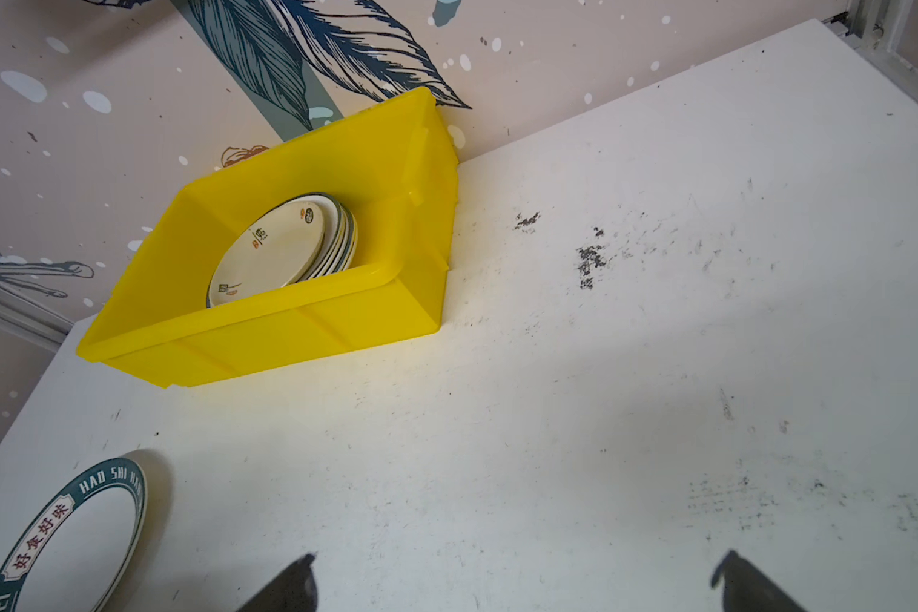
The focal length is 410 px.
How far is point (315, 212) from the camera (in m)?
0.474
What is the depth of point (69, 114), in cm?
45.8
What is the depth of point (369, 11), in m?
0.412
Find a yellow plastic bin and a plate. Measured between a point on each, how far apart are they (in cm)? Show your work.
Yellow plastic bin: at (378, 159), depth ~ 48.0 cm
Plate: at (269, 257), depth ~ 47.9 cm
Offset in the image plane ~ 16.7 cm
Depth offset = 48.0 - 47.9 = 0.1 cm
Total distance = sqrt(offset in the image plane**2 + depth offset**2) = sqrt(16.7**2 + 0.1**2) = 16.7 cm
